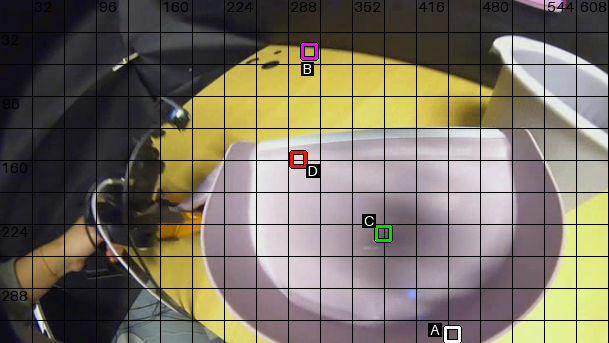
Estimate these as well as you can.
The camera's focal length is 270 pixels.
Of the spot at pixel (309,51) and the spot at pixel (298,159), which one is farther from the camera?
The spot at pixel (309,51)
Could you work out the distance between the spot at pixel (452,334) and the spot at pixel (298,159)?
161 millimeters
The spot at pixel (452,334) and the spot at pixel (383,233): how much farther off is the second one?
64 millimeters
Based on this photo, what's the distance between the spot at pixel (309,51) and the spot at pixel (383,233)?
721 millimeters
